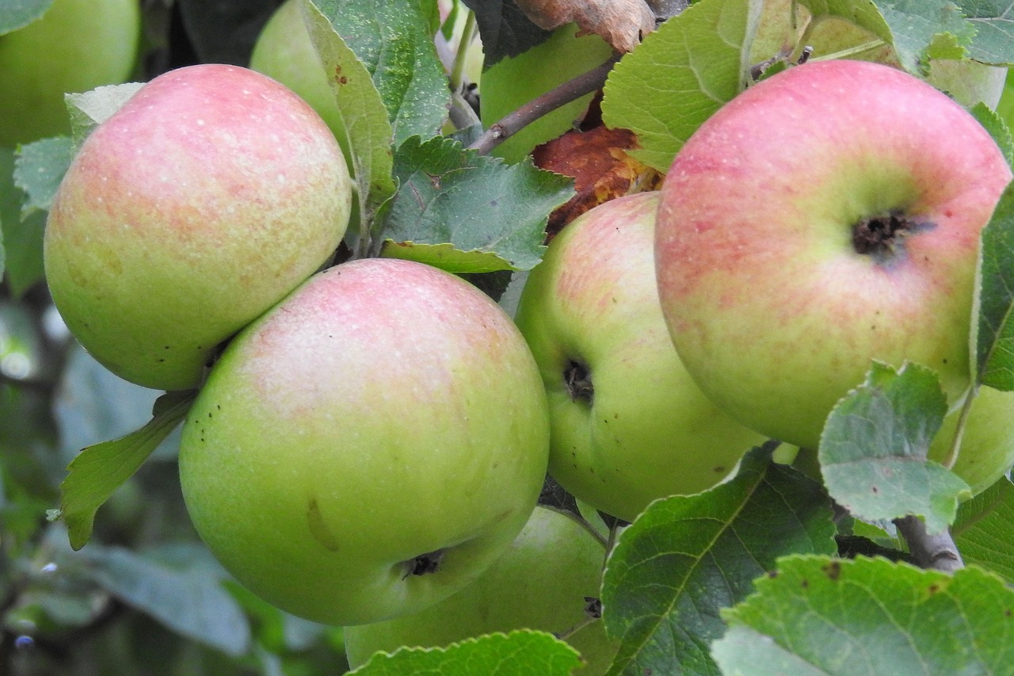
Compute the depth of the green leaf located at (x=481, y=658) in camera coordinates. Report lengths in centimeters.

33.5 cm

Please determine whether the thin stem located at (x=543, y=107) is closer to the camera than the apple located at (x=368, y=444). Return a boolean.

False

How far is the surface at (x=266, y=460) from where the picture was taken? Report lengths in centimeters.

34.2 cm

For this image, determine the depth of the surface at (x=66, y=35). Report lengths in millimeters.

546 mm

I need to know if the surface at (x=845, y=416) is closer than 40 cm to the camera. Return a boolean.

True

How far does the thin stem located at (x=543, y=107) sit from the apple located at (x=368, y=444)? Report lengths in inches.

4.9 in

